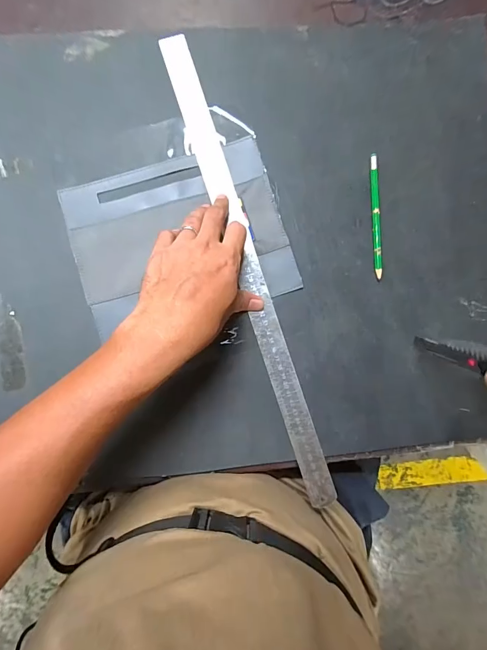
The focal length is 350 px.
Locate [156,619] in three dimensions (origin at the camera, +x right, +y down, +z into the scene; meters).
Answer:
(-0.054, 0.184, 0.221)

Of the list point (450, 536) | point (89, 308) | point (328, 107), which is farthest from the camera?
point (450, 536)

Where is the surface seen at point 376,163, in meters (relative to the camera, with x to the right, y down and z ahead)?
(0.148, -0.180, 0.394)

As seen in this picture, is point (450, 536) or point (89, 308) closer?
point (89, 308)

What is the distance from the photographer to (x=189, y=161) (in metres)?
0.385

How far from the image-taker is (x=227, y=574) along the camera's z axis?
0.256 m

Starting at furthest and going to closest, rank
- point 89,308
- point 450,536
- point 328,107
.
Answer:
point 450,536 → point 328,107 → point 89,308

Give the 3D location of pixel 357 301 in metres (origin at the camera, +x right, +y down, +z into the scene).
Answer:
(0.124, -0.025, 0.386)

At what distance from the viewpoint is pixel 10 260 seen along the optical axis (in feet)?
1.204

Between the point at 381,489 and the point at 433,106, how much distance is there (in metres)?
1.120

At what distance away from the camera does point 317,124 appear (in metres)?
0.397

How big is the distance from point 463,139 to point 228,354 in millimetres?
360

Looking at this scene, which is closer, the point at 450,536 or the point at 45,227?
the point at 45,227

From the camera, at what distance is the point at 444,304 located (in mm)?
395

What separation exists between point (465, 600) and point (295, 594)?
131.2cm

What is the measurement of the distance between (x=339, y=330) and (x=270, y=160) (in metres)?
0.200

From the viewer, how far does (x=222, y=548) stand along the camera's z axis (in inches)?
10.87

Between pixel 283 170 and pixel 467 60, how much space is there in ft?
0.839

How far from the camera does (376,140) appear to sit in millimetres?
398

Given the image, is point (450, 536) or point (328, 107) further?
point (450, 536)

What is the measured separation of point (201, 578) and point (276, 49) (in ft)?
1.682

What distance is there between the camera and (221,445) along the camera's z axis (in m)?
0.374

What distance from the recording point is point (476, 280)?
39.3 cm
